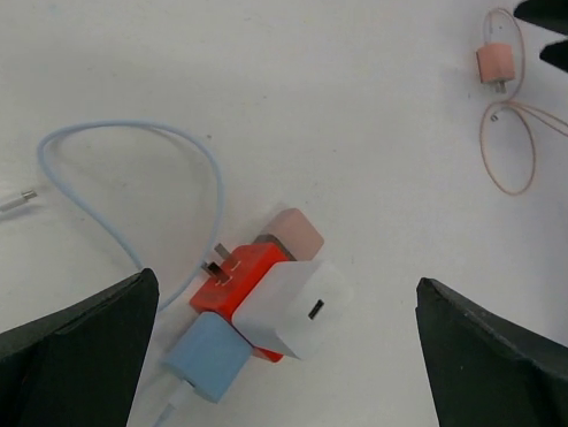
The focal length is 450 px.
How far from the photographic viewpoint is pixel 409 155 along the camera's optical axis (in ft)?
1.553

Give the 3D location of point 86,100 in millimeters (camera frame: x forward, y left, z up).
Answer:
(313, 134, 76)

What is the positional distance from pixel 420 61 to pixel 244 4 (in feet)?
0.706

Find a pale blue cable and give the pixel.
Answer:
(130, 123)

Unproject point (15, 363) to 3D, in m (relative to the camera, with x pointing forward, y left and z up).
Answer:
(0.078, 0.046, -0.026)

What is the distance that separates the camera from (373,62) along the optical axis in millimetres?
458

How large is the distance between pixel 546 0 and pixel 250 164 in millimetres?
286

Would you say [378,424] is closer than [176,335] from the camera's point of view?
No

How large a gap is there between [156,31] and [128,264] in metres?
0.173

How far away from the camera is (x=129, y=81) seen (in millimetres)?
330

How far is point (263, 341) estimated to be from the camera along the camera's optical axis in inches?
10.52

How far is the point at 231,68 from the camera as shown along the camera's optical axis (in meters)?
0.373

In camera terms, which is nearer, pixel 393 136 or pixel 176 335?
pixel 176 335

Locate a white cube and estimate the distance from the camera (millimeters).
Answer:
(294, 304), 246 millimeters

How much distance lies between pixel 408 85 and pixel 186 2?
24.5cm

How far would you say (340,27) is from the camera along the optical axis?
17.32 inches

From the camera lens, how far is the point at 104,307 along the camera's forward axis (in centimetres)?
11.1

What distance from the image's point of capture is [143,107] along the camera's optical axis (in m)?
0.333

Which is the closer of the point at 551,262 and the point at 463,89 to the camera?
the point at 463,89
